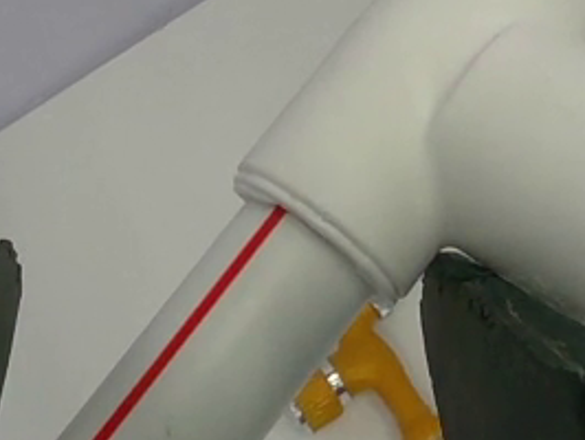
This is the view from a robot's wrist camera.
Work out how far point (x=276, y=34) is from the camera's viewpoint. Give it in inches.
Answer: About 25.0 in from the camera.
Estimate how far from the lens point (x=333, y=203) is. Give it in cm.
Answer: Approximately 12.1 cm.
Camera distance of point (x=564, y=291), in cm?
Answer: 12.2 cm.
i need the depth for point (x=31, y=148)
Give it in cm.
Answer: Looks like 66.2 cm.
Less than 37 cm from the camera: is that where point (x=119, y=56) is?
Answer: Nope.
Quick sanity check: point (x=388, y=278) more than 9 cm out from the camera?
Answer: Yep.
